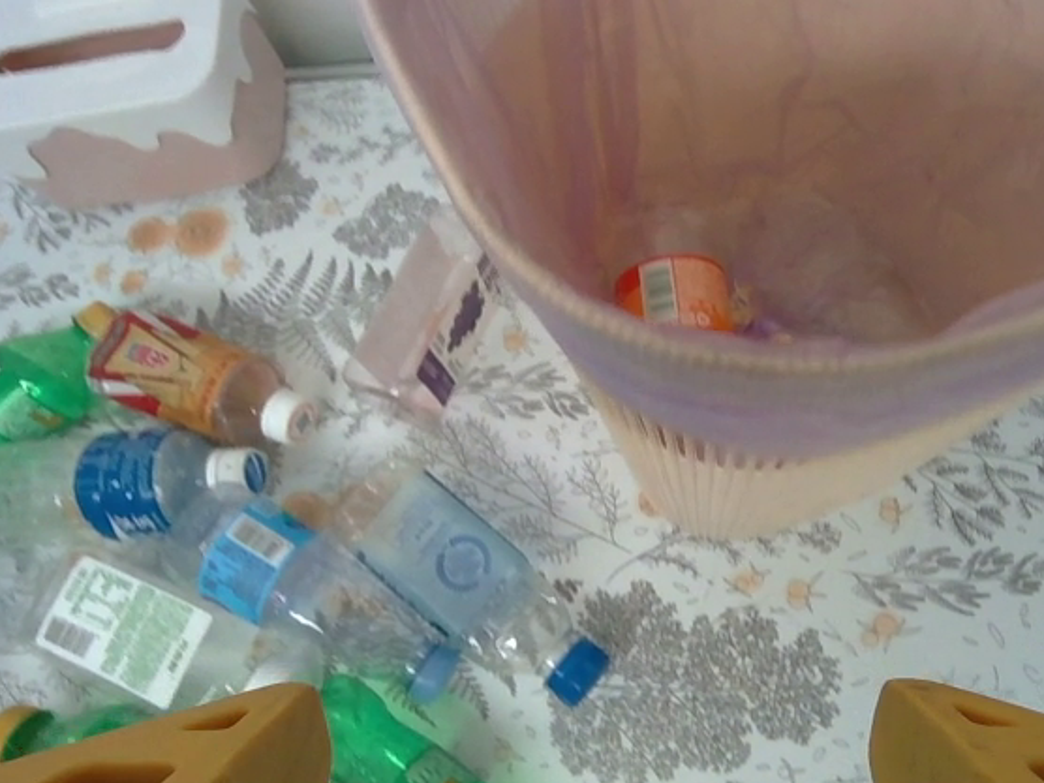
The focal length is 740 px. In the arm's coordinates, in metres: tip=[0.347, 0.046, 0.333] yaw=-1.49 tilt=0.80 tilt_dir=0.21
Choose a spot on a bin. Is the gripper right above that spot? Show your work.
Bin: at (744, 492)
Going straight down, the gripper lands at: (673, 706)
Gap right in the image: about 0.032 m
Gap up in the image: about 0.073 m
Image right, in the arm's axes = (cos(yaw), sin(yaw)) = (cos(-1.49), sin(-1.49)) = (0.081, -0.997)
Image up, in the arm's axes = (-sin(yaw), cos(yaw)) = (0.997, 0.081)
Move = gap right * image right + gap up * image up = 0.032 * (0.081, -0.997) + 0.073 * (0.997, 0.081) = (0.075, -0.026) m
Goal = tip + move = (0.347, 0.046) + (0.075, -0.026) = (0.422, 0.020) m
Length of the move = sqrt(0.075^2 + (-0.026)^2) = 0.079 m
Lined up (within 0.02 m)? 0.079 >= 0.02, so no
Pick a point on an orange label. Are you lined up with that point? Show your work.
Orange label: at (673, 290)
Going straight down, the gripper lands at: (673, 706)
Gap right in the image: about 0.009 m
Gap up in the image: about 0.187 m
Image right, in the arm's axes = (cos(yaw), sin(yaw)) = (cos(-1.49), sin(-1.49)) = (0.081, -0.997)
Image up, in the arm's axes = (-sin(yaw), cos(yaw)) = (0.997, 0.081)
Move = gap right * image right + gap up * image up = 0.009 * (0.081, -0.997) + 0.187 * (0.997, 0.081) = (0.187, 0.006) m
Goal = tip + move = (0.347, 0.046) + (0.187, 0.006) = (0.534, 0.052) m
Length of the move = sqrt(0.187^2 + 0.006^2) = 0.187 m
Lined up (within 0.02 m)? 0.187 >= 0.02, so no
